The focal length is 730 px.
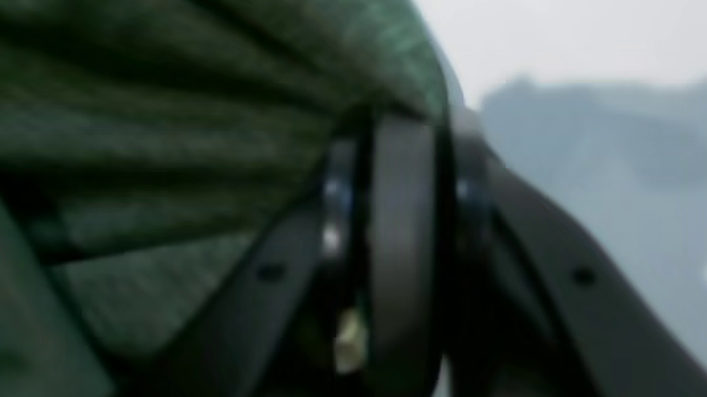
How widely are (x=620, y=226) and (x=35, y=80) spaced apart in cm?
10.6

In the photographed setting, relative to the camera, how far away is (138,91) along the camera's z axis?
0.132 metres

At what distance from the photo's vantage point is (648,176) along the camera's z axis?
4.68 inches

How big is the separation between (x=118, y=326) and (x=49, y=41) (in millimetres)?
54

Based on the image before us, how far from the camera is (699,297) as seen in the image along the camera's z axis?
12.4cm

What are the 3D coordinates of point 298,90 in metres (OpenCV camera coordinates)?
(-0.009, -0.018, 0.125)

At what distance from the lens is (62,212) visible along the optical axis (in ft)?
0.463

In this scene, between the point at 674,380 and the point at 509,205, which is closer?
the point at 674,380

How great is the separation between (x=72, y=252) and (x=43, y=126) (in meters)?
0.025

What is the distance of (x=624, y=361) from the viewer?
0.066 m

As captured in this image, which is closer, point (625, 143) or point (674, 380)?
point (674, 380)

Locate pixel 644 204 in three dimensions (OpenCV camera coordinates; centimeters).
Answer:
(5.0, 0.1, 12.1)

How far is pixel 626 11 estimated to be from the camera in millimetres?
111

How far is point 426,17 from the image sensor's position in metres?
0.114

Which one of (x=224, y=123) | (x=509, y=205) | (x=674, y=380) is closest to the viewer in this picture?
(x=674, y=380)

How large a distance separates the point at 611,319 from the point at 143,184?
9.3 cm

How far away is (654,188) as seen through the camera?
119mm

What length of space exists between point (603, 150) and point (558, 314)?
0.176 ft

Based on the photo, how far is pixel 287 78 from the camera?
0.125m

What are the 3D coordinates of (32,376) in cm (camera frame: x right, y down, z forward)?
(-6.2, 3.5, 14.7)

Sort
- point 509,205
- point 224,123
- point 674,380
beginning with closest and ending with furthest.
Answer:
1. point 674,380
2. point 509,205
3. point 224,123

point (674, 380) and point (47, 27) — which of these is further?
point (47, 27)

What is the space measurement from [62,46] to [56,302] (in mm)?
47
